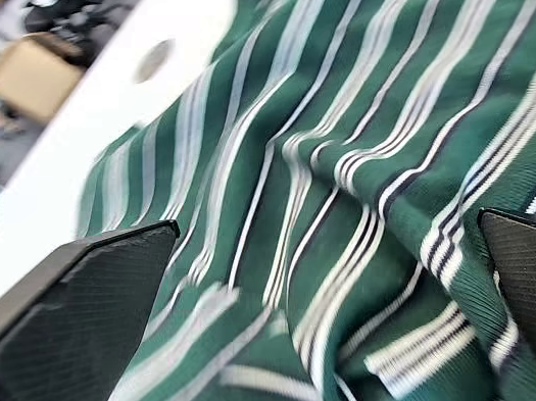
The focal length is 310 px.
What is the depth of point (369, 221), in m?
0.118
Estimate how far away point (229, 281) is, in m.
0.150
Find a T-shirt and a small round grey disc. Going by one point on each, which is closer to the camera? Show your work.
T-shirt: at (387, 93), depth ≈ 15.2 cm
Small round grey disc: at (153, 59), depth ≈ 33.5 cm
Comparison: 15.2 < 33.5
Answer: T-shirt
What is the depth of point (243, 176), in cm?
16.8
